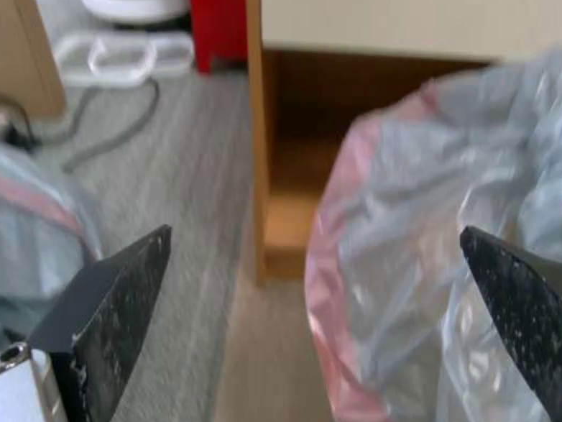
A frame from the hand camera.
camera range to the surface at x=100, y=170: 65 cm
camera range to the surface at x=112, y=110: 77 cm
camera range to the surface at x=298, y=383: 43 cm
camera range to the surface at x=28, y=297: 37 cm
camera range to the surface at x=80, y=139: 70 cm
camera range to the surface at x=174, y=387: 43 cm
